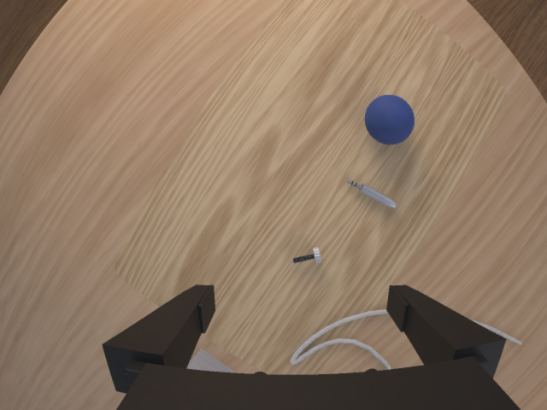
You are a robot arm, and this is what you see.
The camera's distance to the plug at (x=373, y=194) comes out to 258 millimeters.
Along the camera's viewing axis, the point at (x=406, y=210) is 267 millimeters out.
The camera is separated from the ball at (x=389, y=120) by 220 millimeters.
